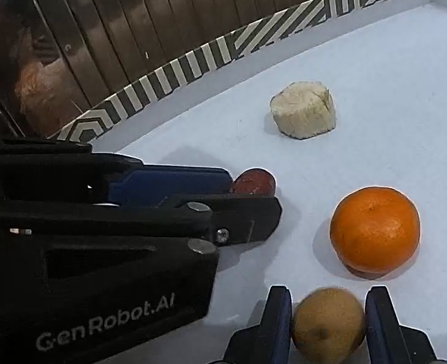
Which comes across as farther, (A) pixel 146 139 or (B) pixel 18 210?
(A) pixel 146 139

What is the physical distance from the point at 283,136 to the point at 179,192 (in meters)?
0.07

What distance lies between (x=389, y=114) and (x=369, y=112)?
11 mm

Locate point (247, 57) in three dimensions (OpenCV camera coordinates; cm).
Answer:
(1.3, -7.8, 23.0)

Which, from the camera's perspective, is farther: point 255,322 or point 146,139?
point 146,139

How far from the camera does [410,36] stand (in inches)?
8.87

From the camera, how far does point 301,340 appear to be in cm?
10.6

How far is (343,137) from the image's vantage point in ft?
0.59

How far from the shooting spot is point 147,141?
0.753 ft

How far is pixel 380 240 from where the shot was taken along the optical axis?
114 mm

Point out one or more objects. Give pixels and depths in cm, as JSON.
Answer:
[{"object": "orange", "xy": [374, 231], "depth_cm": 11.5}, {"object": "date", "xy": [255, 182], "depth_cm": 15.8}, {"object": "small brownish-yellow fruit", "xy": [328, 326], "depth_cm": 10.1}]

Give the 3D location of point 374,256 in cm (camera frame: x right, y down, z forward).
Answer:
(4.9, 2.5, 11.5)

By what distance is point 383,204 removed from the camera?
119 millimetres

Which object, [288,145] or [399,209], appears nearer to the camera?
[399,209]

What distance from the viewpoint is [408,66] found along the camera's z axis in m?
0.20

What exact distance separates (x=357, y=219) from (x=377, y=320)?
39 millimetres

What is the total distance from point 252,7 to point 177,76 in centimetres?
20.5

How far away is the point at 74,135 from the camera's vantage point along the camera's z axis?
0.21 metres
